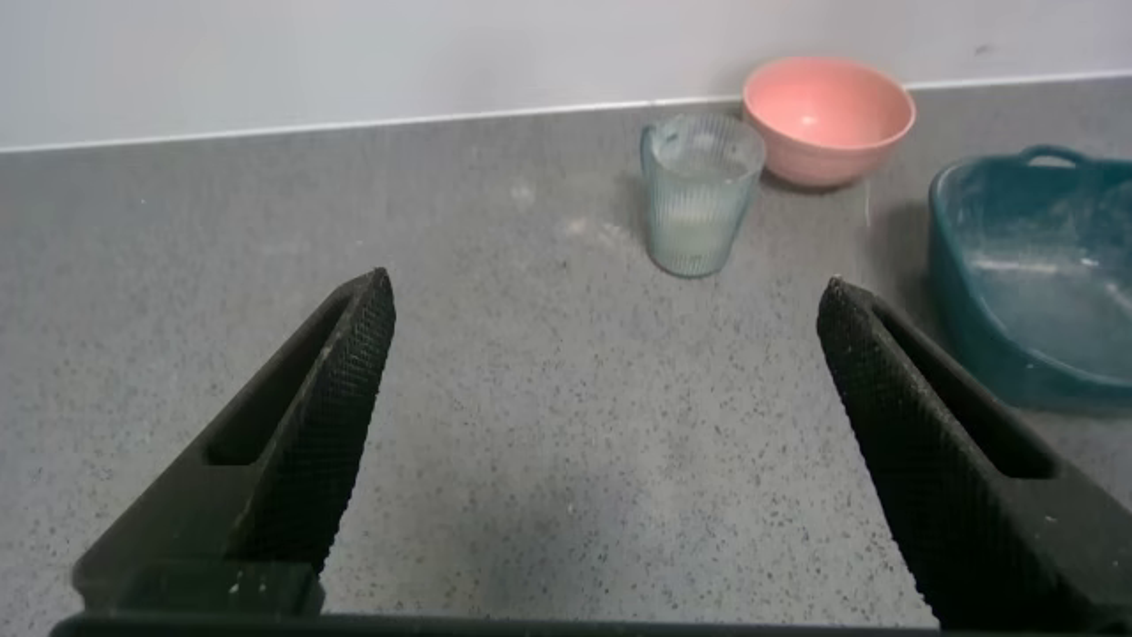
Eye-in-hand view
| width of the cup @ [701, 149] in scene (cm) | 7.3 |
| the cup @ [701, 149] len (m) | 0.126 |
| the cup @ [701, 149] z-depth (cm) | 46.0 |
